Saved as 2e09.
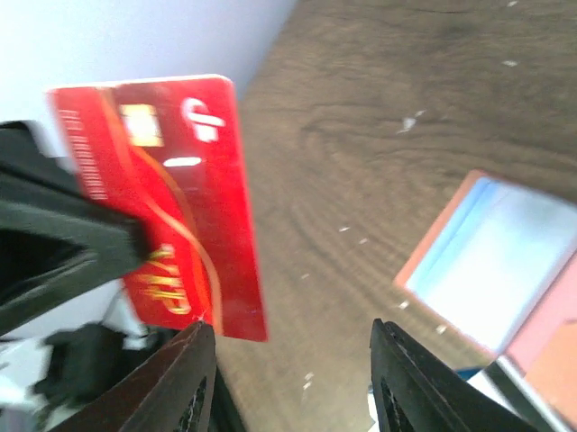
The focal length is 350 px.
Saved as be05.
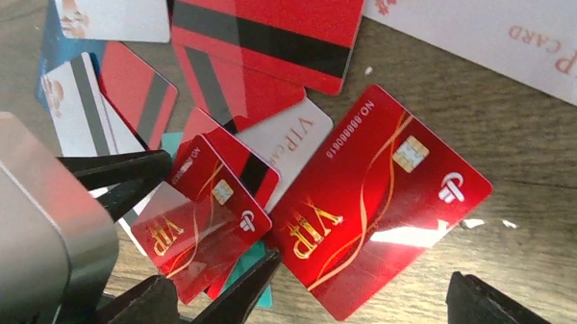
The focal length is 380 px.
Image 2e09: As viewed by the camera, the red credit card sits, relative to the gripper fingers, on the left.
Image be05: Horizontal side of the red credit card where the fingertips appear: left
